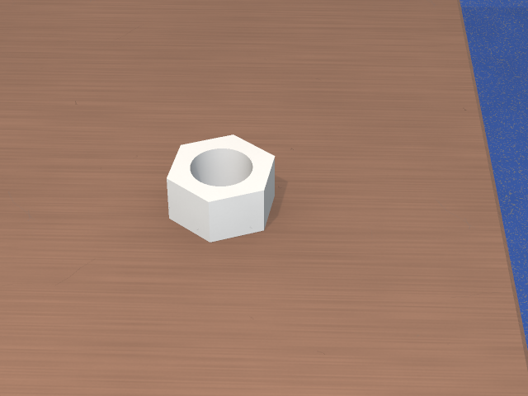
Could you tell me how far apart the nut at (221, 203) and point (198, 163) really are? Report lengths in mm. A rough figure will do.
30 mm
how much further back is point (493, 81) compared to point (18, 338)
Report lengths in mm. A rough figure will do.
1571 mm
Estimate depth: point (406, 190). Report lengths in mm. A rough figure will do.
496 mm
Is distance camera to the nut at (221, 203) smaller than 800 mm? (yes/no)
Yes
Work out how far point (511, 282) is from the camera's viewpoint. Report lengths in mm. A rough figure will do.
453 mm
